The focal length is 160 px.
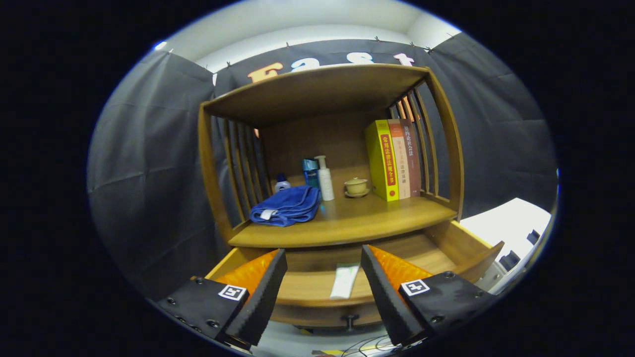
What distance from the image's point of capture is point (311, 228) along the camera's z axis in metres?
0.370

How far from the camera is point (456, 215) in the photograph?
0.265 m

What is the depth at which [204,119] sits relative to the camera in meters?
0.296

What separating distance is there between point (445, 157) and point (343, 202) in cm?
77.5

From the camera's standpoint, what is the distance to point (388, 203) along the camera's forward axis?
45.9cm

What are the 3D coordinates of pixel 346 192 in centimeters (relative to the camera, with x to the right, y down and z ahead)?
(10.0, 3.2, 63.7)

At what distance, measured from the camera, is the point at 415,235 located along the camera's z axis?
1.318 ft

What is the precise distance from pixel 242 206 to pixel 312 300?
1.143 feet

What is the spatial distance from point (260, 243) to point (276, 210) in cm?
12.6

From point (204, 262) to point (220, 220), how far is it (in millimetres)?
606

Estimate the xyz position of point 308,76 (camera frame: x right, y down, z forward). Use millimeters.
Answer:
(-29, -283, 287)

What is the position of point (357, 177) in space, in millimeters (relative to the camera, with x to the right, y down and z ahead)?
(150, -37, 653)

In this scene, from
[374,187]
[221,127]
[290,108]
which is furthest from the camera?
[221,127]

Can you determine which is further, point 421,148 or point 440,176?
point 440,176

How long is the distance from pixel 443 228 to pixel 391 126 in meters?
0.366

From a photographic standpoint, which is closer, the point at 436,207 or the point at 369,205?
the point at 436,207

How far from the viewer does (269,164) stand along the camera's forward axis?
0.675m

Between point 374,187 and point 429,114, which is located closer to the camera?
point 374,187

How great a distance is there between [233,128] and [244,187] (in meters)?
0.228

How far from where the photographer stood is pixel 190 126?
68.2cm

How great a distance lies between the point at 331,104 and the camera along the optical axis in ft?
1.635

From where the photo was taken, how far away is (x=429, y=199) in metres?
0.400

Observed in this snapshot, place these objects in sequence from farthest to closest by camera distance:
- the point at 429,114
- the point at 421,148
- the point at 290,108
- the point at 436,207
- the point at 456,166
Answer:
the point at 429,114 → the point at 290,108 → the point at 421,148 → the point at 436,207 → the point at 456,166
